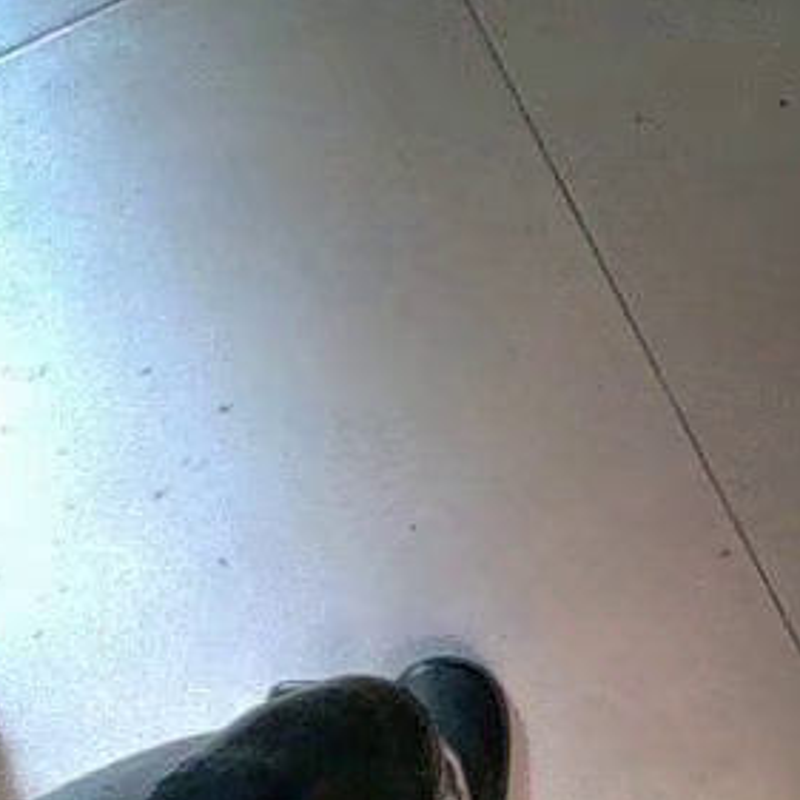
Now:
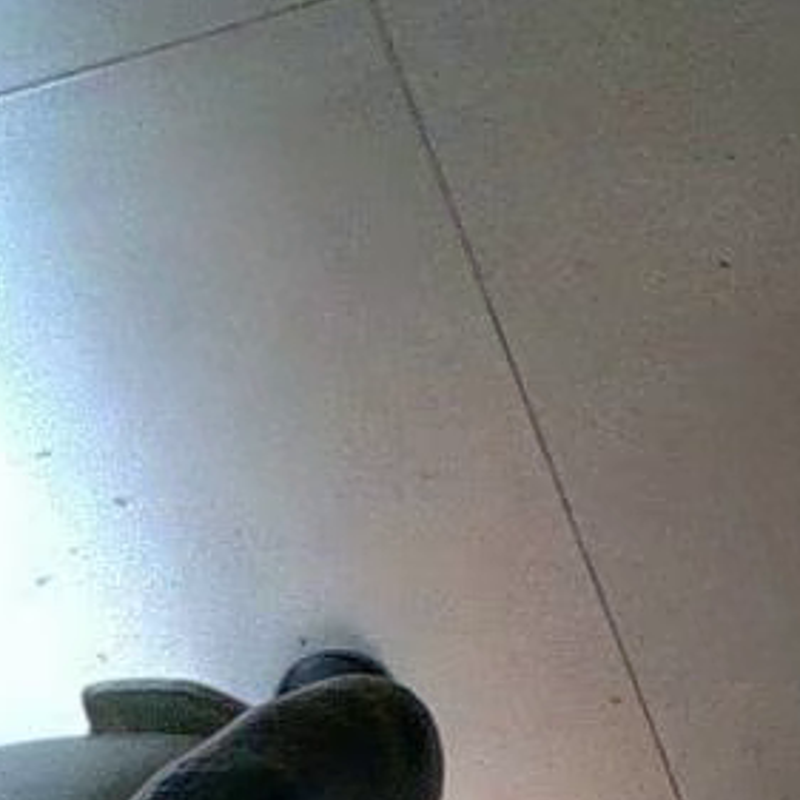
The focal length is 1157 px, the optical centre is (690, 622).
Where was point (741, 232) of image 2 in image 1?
[797, 63]
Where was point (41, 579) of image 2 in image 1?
[160, 493]
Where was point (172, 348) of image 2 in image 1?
[255, 252]
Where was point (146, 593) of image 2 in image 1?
[260, 496]
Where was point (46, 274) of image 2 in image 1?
[129, 194]
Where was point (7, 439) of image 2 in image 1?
[112, 361]
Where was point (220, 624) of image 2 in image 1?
[333, 519]
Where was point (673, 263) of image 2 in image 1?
[732, 104]
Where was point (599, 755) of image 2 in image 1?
[715, 612]
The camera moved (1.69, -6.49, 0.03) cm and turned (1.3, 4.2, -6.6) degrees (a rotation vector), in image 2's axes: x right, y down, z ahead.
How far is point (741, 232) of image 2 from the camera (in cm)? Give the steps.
Same point in image 1: (797, 63)
Lens distortion: small
Corrected for the turn = (797, 63) rotated by (-1.3, -4.2, 6.6) degrees = (772, 109)
Disparity in y = 109 − 232 = -123 px
Pixels from centre = 109 − 622 = -513 px
Depth = (focal length × move down − pixels from centre × move ahead) / disparity = (1157 × (-6.49) − (-513) × 0.03) / (-123) = (-7508.93 − (-15.39)) / (-123) = -7493.54 / (-123) = 60.9 cm
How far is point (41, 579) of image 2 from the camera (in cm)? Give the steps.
Same point in image 1: (160, 493)
Lens distortion: small
Corrected for the turn = (160, 493) rotated by (-1.3, -4.2, 6.6) degrees = (73, 448)
Disparity in y = 448 − 579 = -131 px
Pixels from centre = 448 − 622 = -174 px
Depth = (focal length × move down − pixels from centre × move ahead) / disparity = (1157 × (-6.49) − (-174) × 0.03) / (-131) = (-7508.93 − (-5.22)) / (-131) = -7503.71 / (-131) = 57.3 cm
